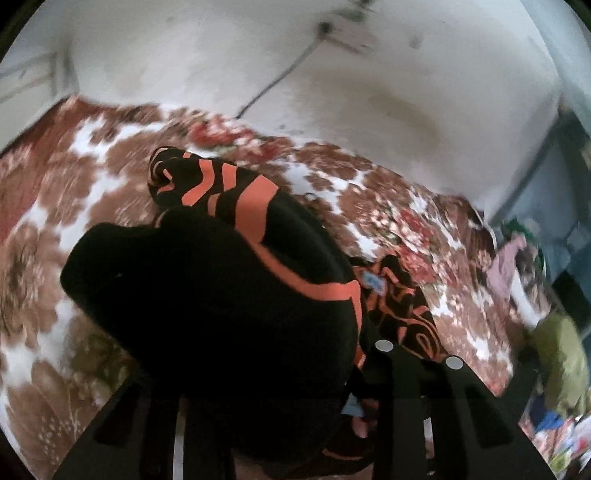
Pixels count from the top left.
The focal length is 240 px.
**Question:** Estimate depth: the stained white wall seen at 377,66. (in cm)
**Answer:** Approximately 54.3cm

**Question:** From where this photo was taken, how far away is the surface at 428,92 (cm)?
**Answer:** Approximately 59.3cm

**Question:** whats closer to the camera the surface at 494,177 or the surface at 207,154
**Answer:** The surface at 207,154

**Question:** If I drew a straight line from the stained white wall seen at 377,66 to the surface at 174,141, how long would it be (cm)?
**Answer:** Approximately 61.3cm

**Question:** How much farther away does the surface at 379,86 sit than the surface at 127,188 (cm)?
**Answer:** Approximately 23.0cm

**Question:** Where along the depth axis is the surface at 216,82, counting from the camera (cm)?
**Answer:** Approximately 55.3cm

**Question:** Say the depth of the surface at 174,141. (in cm)
**Answer:** Approximately 48.9cm

**Question:** What distance is there between the surface at 379,86 and the surface at 494,177 (cm)?
**Answer:** Approximately 78.1cm

